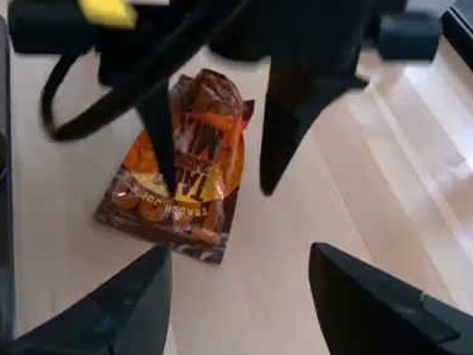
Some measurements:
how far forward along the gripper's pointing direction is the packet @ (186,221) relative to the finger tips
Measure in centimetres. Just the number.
13.0

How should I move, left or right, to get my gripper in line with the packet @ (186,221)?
left

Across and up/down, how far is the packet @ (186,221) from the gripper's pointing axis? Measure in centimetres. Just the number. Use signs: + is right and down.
-1.9, 4.6

